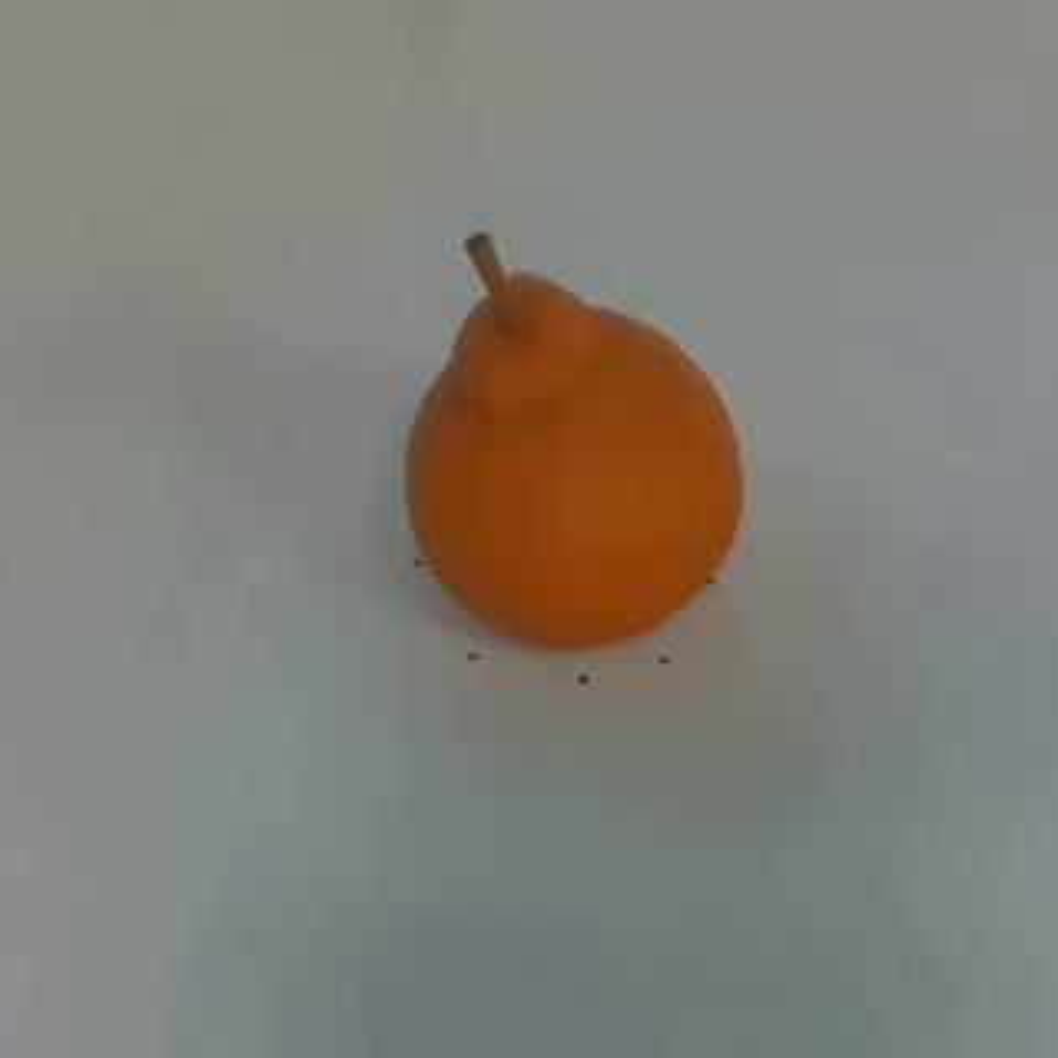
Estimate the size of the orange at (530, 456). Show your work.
Real size ≈ 7.0 cm
Endpoints: (426, 398), (722, 563)
Size in the image = √((722 − 426)² + (563 − 398)²) = 339 px
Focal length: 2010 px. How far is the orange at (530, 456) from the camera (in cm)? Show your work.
Depth = focal length × real size ÷ size in the image = 2010 × 7.0 ÷ 339 = 41.5 cm
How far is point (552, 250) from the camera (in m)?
0.54
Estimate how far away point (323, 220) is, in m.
0.55
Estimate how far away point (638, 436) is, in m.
0.40
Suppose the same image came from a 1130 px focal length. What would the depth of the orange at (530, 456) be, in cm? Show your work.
Depth = focal length × real size ÷ size in the image = 1130 × 7.0 ÷ 339 = 23.3 cm
